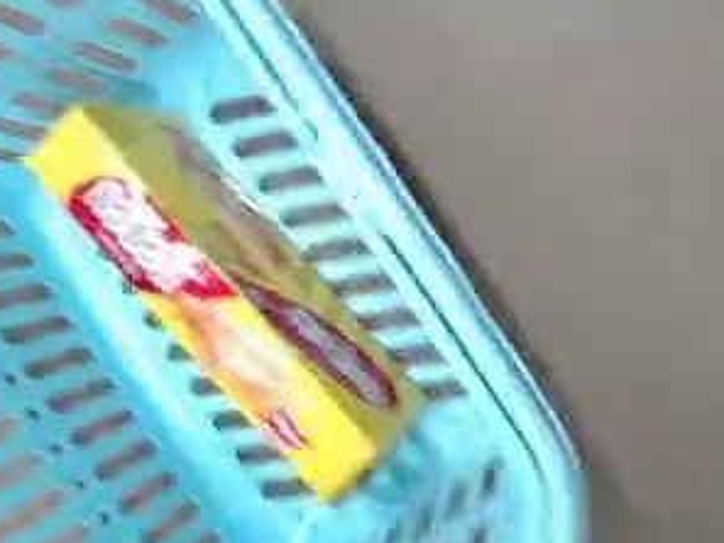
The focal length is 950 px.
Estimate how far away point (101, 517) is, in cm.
43.0
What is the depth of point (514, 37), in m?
0.468
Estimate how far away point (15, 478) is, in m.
0.400
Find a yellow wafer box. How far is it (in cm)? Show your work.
Pixel: (226, 284)
Endpoints: (68, 111), (381, 455)
Size in the image = √((381 − 68)² + (455 − 111)²) = 465 px
Physical size ≈ 19.9 cm
Depth = focal length × physical size / size in the image = 950 × 19.9 / 465 = 40.7 cm
